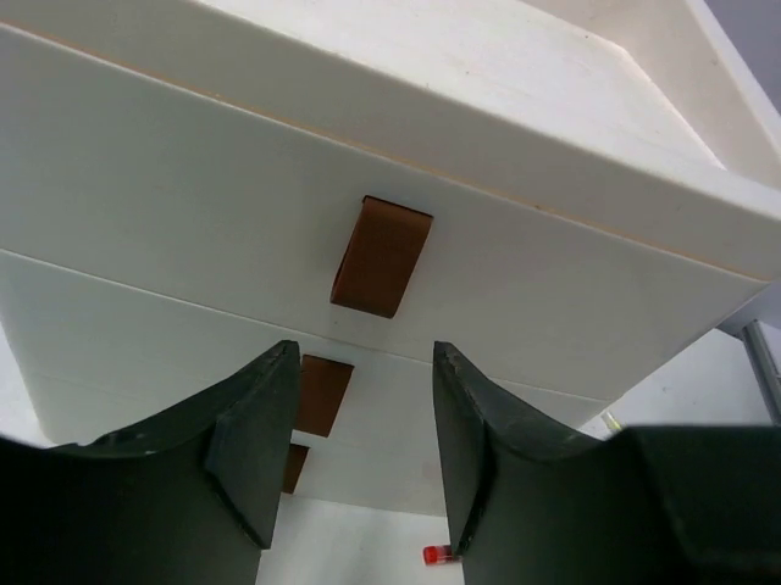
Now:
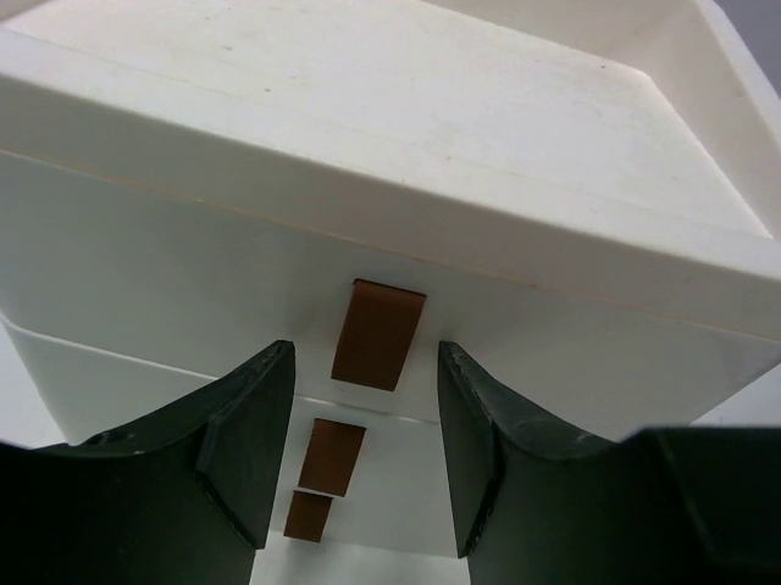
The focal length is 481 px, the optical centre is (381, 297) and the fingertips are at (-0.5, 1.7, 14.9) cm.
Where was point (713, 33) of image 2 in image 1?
[691, 10]
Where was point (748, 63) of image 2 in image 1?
[723, 39]
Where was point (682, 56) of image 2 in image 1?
[661, 30]
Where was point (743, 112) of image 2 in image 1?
[719, 77]
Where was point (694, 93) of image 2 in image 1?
[673, 62]
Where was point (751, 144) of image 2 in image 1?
[724, 106]
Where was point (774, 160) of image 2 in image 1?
[744, 118]
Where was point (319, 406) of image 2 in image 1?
[309, 341]
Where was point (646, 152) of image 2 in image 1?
[631, 108]
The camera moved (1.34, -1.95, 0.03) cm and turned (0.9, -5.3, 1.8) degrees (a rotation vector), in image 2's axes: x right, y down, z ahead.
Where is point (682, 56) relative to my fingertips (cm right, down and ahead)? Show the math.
Match in image 1: (661, 30)
Lens distortion: small
With the camera's turn undone = (661, 30) rotated by (-0.9, 5.3, -1.8) degrees = (712, 14)
Disparity in y = 14 − 56 = -42 px
Pixels from centre = 14 − 297 = -283 px
Depth = (focal length × move down − pixels from centre × move ahead) ÷ disparity = (481 × (-1.95) − (-283) × 0.03) ÷ (-42) = (-937.95 − (-8.49)) ÷ (-42) = -929.46 ÷ (-42) = 22.1 cm
Right of the camera ≈ 14.1 cm
Down from the camera ≈ -11.2 cm
From the fingertips = (right, down, depth) − fingertips = (14.1, -11.2, 22.1) − (-0.5, 1.7, 14.9) = (14.6, -12.9, 7.2) cm
Between the fingers? no
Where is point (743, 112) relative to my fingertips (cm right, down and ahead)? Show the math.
Match in image 1: (719, 77)
Lens distortion: small
With the camera's turn undone = (719, 77) rotated by (-0.9, 5.3, -1.8) degrees = (780, 59)
Disparity in y = 59 − 112 = -53 px
Pixels from centre = 59 − 297 = -238 px
Depth = (focal length × move down − pixels from centre × move ahead) ÷ disparity = (481 × (-1.95) − (-238) × 0.03) ÷ (-53) = (-937.95 − (-7.14)) ÷ (-53) = -930.81 ÷ (-53) = 17.6 cm
Right of the camera ≈ 13.5 cm
Down from the camera ≈ -6.9 cm
From the fingertips = (right, down, depth) − fingertips = (13.5, -6.9, 17.6) − (-0.5, 1.7, 14.9) = (14.0, -8.6, 2.7) cm
Between the fingers? no
